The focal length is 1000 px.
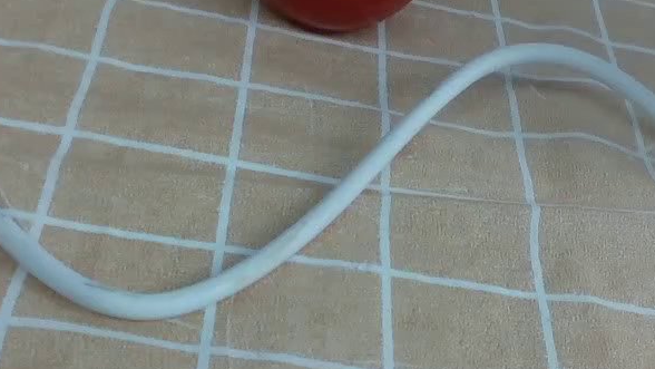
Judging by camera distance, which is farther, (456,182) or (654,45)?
(654,45)

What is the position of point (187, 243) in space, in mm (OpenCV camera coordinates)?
(-36, 15, 264)

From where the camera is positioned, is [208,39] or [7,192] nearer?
[7,192]

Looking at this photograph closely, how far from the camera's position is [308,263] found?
10.60 inches

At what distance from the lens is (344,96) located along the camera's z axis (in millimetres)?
331

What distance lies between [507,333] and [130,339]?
100 mm

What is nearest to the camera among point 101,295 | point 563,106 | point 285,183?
point 101,295

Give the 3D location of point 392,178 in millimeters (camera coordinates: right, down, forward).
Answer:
(20, -2, 306)

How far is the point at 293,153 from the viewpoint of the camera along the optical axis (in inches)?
11.94

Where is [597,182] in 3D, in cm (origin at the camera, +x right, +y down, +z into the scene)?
(8.9, -0.1, 33.1)

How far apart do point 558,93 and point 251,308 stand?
0.16 meters

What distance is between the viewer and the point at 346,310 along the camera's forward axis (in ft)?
0.85

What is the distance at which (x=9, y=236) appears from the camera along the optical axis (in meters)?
0.25

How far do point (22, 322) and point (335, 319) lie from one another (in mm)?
76

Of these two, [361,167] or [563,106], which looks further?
[563,106]

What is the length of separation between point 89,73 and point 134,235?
6.8 cm

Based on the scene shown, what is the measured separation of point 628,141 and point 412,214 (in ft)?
0.34

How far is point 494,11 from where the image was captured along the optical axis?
1.308 feet

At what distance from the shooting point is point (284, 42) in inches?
13.59

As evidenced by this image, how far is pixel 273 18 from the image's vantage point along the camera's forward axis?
354 millimetres

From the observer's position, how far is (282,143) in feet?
1.00

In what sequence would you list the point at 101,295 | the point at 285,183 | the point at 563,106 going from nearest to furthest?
the point at 101,295, the point at 285,183, the point at 563,106

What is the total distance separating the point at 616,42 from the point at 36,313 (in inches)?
10.46
